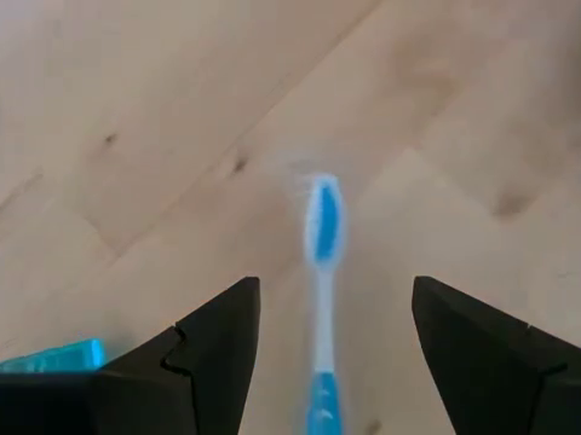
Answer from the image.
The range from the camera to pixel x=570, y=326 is 12.9 centimeters.
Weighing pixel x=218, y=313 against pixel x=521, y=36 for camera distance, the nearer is pixel x=218, y=313.
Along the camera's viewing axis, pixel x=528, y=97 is 14.3 centimeters out.
